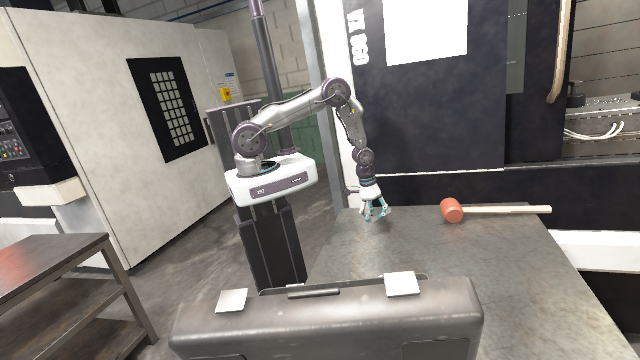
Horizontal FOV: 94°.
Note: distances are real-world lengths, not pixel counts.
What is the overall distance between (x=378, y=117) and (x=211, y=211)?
2918mm

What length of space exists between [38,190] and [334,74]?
233.6cm

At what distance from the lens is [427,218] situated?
1.132m

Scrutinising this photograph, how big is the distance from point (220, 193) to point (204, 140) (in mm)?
658

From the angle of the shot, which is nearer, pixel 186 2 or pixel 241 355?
pixel 241 355

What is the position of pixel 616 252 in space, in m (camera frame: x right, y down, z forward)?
(1.110, 0.271, 1.119)

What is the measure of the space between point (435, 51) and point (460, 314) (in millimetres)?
1018

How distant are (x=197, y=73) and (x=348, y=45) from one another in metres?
2.694

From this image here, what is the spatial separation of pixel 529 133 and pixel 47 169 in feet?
9.243

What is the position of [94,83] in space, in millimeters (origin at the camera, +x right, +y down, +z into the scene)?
(-1765, -755, 2339)

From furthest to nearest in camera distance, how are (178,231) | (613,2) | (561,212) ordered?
(178,231) > (613,2) > (561,212)

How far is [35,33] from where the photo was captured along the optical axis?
6.590ft

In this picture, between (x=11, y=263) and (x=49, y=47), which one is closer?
(x=11, y=263)

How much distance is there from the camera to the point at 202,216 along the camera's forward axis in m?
3.319

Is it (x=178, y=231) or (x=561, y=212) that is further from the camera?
(x=178, y=231)

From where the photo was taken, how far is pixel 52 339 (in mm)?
1354

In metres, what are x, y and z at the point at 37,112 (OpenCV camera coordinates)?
(-1.898, -0.454, 2.008)

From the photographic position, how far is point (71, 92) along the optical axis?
219.0 cm

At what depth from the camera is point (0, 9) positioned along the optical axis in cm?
185.2

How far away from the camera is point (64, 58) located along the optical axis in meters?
2.158

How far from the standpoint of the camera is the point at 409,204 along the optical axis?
4.476 ft

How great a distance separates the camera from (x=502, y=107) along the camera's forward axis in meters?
1.094

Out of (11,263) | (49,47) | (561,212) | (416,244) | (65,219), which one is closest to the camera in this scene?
(416,244)
